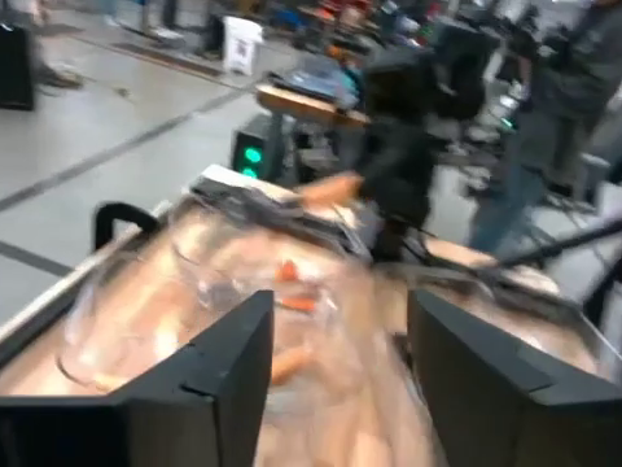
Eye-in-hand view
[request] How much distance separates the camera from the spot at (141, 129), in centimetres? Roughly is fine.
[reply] I'd say 320 cm.
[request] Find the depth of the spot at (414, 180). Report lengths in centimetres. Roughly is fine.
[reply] Close to 34 cm.
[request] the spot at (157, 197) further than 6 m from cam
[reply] no
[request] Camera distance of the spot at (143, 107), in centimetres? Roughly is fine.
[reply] It's roughly 359 cm from the lens.
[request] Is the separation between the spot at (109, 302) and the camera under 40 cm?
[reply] no
